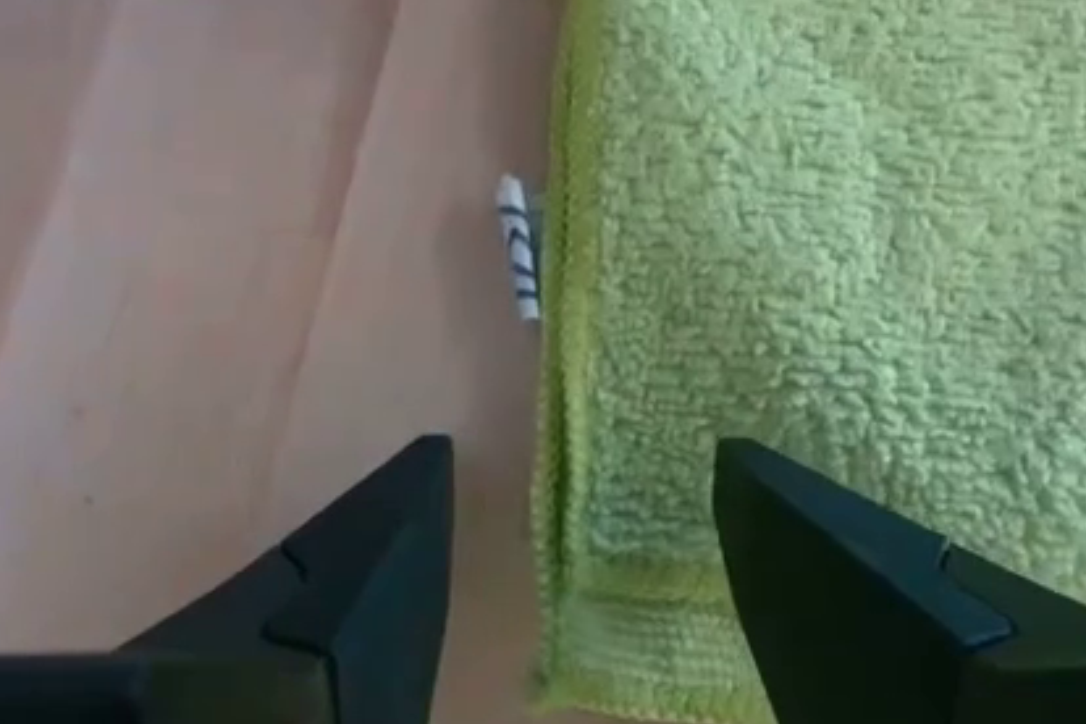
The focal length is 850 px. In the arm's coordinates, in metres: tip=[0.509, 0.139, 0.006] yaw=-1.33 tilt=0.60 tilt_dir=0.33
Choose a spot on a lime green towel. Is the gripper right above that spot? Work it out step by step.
Lime green towel: pixel (958, 203)
Going straight down, the gripper lands at: (605, 475)
Offset right in the picture ≈ 0.053 m
Offset up in the picture ≈ 0.040 m
Picture right, in the arm's axes = (cos(yaw), sin(yaw)) = (cos(-1.33), sin(-1.33)) = (0.238, -0.971)
Picture up, in the arm's axes = (-sin(yaw), cos(yaw)) = (0.971, 0.238)
Move = offset right × picture right + offset up × picture up = 0.053 × (0.238, -0.971) + 0.040 × (0.971, 0.238) = (0.051, -0.042) m
Target = tip + move = (0.509, 0.139) + (0.051, -0.042) = (0.560, 0.097) m
Length of the move = √(0.051² + (-0.042)²) = 0.066 m
Lined up (within 0.02 m)? 0.066 ≥ 0.02, so no
